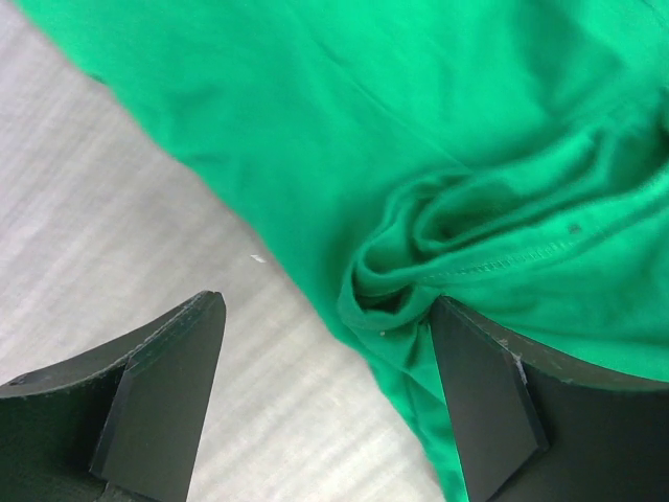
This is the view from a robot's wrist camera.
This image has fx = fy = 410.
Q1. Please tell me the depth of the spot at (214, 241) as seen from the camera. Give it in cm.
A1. 18.1 centimeters

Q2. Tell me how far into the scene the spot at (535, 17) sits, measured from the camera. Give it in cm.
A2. 14.7 centimeters

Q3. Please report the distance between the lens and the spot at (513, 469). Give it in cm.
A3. 8.3 centimeters

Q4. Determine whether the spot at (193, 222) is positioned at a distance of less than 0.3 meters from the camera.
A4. Yes

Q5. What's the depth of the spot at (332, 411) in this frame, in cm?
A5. 19.6 centimeters

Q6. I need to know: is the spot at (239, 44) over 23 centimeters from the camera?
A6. No

